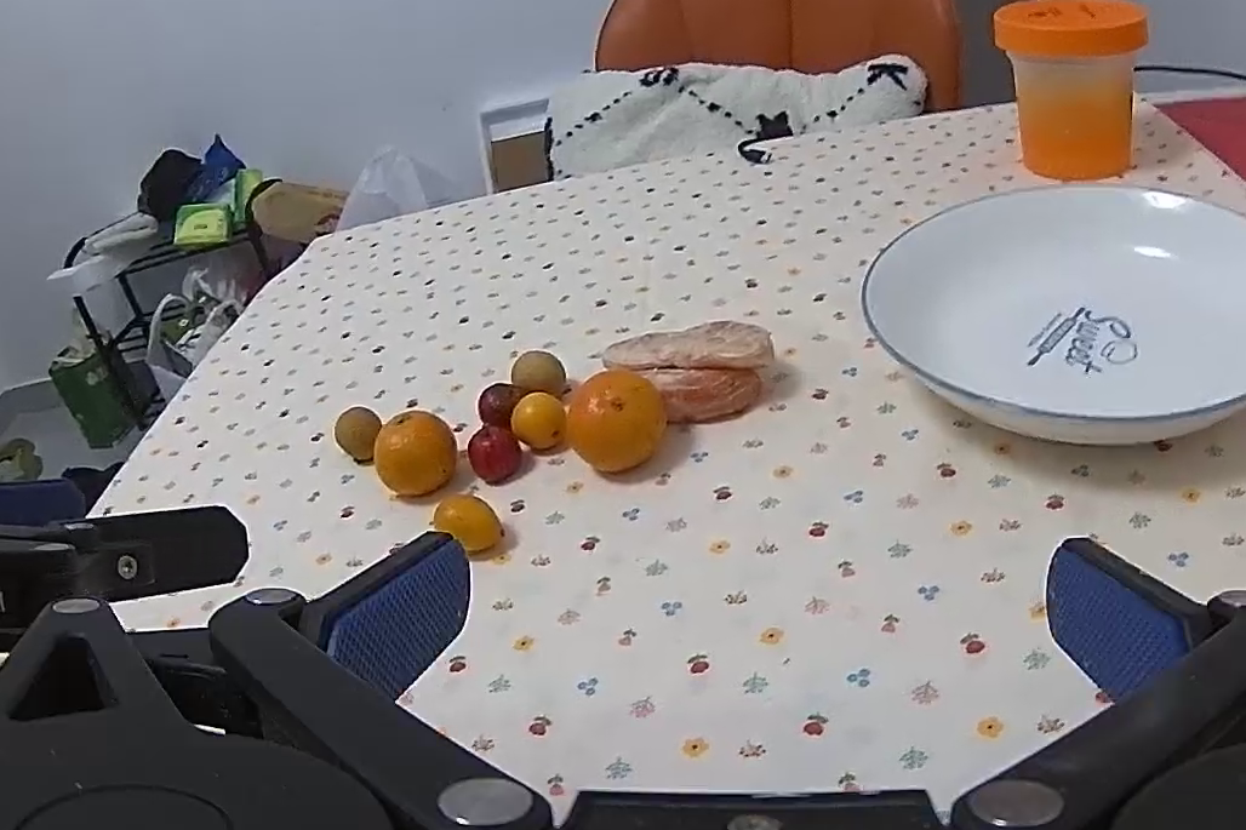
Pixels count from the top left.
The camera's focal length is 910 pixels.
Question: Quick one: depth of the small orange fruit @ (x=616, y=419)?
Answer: 356 mm, roughly.

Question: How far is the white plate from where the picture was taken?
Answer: It's about 407 mm away.

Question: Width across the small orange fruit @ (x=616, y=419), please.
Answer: Looks like 40 mm.

